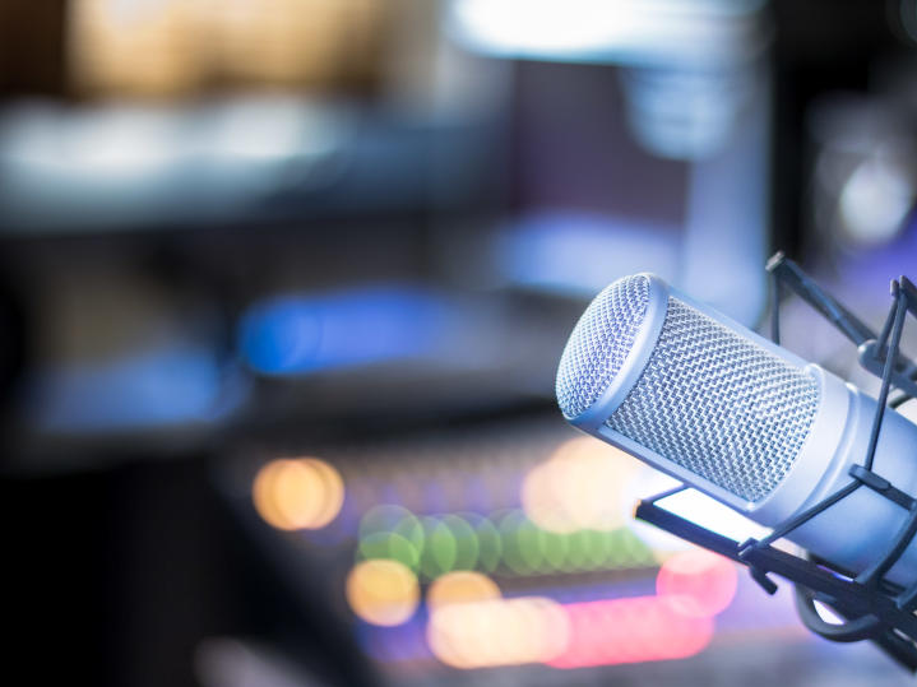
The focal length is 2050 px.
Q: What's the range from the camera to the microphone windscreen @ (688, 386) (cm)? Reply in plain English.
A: Approximately 64.2 cm.
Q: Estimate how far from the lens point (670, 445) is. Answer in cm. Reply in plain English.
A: 64.0 cm from the camera.
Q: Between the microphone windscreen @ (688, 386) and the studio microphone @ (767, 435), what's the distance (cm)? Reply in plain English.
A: My estimate is 3.0 cm.
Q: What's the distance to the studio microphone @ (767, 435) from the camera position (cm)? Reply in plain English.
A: Maybe 64.6 cm.
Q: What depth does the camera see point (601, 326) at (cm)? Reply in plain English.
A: Its depth is about 64.1 cm.
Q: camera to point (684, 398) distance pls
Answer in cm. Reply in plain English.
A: Point (684, 398) sits about 64.1 cm away.
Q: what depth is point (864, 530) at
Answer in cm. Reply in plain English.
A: The depth is 64.1 cm.
